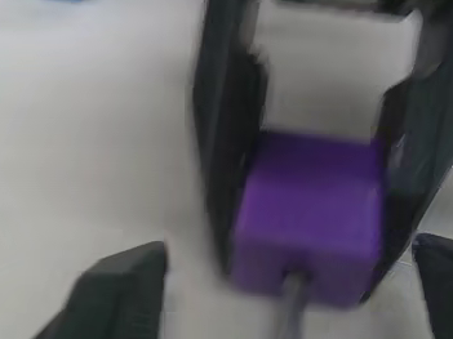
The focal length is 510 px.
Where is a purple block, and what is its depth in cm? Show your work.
Position in the image: (307, 215)
Opposite edges: (238, 211), (382, 227)
Size in pixels = √((382 − 238)² + (227 − 211)²) = 145 px
True size ≈ 3.1 cm
Depth = focal length × true size ÷ size in pixels = 510 × 3.1 ÷ 145 = 10.9 cm
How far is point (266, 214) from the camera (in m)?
0.108
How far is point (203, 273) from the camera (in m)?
0.125
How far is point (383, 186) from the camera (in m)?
0.111
